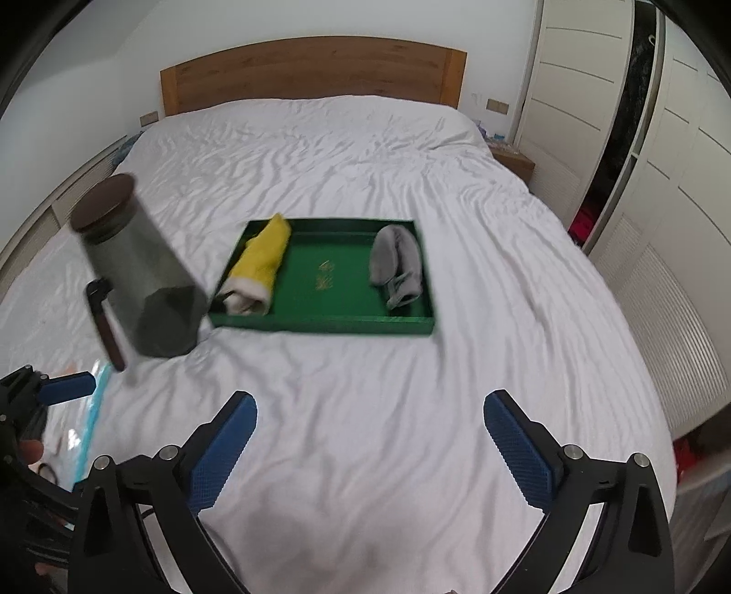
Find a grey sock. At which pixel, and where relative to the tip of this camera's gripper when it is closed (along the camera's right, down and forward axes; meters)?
(395, 263), offset (0.031, -0.083, 0.175)

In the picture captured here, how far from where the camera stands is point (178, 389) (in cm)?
22.4

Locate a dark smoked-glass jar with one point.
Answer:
(137,270)

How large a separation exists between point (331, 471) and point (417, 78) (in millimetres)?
1832

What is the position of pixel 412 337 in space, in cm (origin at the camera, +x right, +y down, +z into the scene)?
(4.7, 3.2, 28.6)

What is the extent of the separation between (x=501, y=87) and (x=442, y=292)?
1901 millimetres

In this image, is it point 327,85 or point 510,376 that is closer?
point 510,376

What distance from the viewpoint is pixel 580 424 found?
0.703ft

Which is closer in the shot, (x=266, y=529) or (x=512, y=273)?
(x=266, y=529)

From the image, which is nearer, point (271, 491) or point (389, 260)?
point (271, 491)

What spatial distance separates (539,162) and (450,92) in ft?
2.319

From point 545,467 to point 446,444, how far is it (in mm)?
176

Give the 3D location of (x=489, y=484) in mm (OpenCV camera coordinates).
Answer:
(102, 148, 188)

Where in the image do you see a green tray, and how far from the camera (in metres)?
(320, 320), 0.278 metres

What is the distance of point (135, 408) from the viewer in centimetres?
20.2

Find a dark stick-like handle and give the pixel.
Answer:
(108, 327)

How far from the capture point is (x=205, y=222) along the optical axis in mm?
415

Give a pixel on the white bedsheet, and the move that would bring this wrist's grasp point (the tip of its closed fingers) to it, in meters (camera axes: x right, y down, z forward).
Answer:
(366, 389), offset (-0.001, 0.037, 0.118)

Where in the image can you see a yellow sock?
(263, 261)

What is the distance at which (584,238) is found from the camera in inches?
45.09

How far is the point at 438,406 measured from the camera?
0.238 metres

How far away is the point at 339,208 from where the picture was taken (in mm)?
468

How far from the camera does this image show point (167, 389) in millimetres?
223
